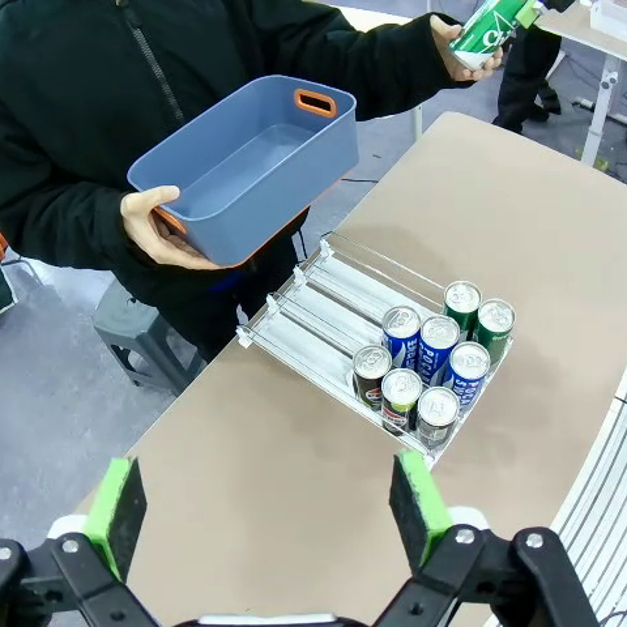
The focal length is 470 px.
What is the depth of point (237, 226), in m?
0.528
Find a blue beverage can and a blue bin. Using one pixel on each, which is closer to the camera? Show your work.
Blue beverage can: at (401, 320), depth ≈ 60.0 cm
Blue bin: at (250, 162), depth ≈ 67.4 cm
Depths: 60.0 < 67.4
Closer: blue beverage can
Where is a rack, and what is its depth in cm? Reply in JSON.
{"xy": [325, 314], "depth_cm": 79.1}
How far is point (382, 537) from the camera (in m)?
0.587
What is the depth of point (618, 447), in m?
0.661
